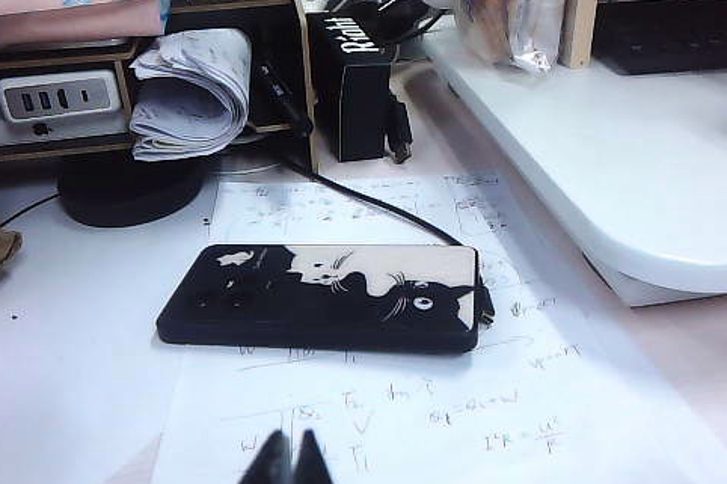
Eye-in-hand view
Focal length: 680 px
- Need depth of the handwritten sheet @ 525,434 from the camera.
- 0.300 meters
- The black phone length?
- 0.168 meters
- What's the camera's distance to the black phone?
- 0.372 meters
